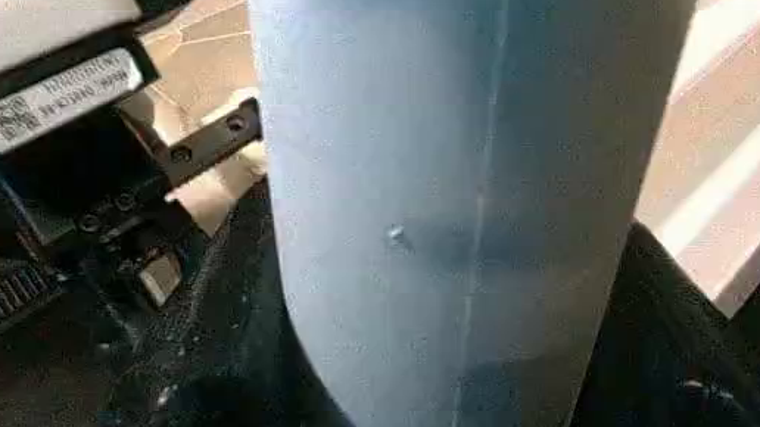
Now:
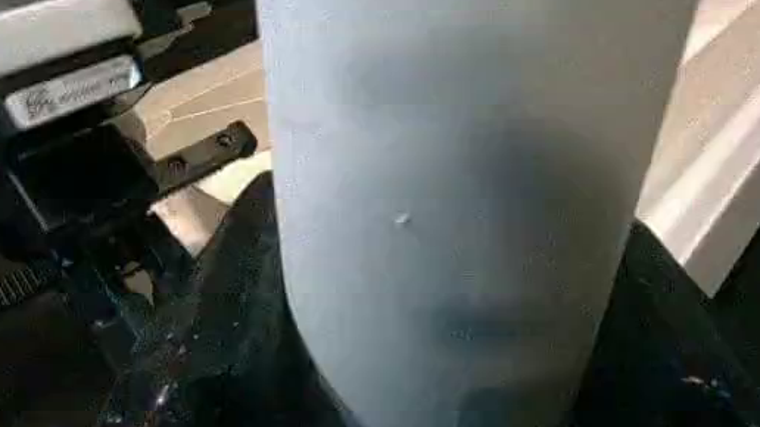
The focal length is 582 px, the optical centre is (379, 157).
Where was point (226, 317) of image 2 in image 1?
on the gripper
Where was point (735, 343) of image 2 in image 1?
on the gripper
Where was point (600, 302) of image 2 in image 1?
on the gripper
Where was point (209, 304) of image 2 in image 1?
on the gripper
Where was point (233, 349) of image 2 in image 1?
on the gripper
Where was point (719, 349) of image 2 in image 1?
on the gripper
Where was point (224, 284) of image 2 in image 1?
on the gripper
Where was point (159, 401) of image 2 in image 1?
on the gripper
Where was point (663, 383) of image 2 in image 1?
on the gripper
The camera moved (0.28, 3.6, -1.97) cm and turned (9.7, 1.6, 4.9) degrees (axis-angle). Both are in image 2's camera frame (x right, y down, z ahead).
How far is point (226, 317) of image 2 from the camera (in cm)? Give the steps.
Match in image 1: it moves with the camera, so can't triangulate
Depth by eye ≈ 6.3 cm
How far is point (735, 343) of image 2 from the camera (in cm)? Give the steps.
Match in image 1: it moves with the camera, so can't triangulate
Depth by eye ≈ 6.4 cm
